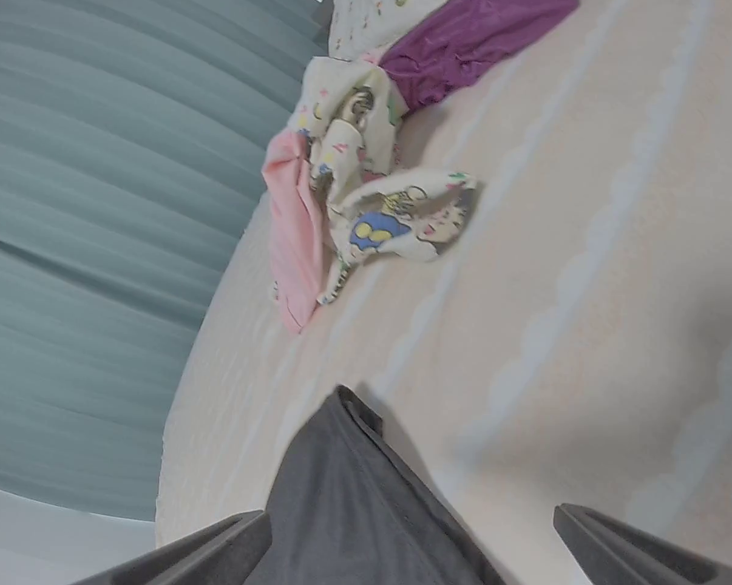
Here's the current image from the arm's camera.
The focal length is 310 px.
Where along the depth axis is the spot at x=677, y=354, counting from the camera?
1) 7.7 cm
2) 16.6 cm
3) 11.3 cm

1) 7.7 cm

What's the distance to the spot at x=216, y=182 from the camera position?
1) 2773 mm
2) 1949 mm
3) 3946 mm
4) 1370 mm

4) 1370 mm

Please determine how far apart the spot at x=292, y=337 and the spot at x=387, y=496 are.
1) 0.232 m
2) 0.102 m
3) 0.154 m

1) 0.232 m

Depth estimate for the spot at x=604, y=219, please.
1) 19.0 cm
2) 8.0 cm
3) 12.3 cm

3) 12.3 cm

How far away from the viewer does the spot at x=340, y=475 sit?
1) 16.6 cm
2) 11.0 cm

1) 16.6 cm

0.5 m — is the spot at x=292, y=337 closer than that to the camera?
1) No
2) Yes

2) Yes

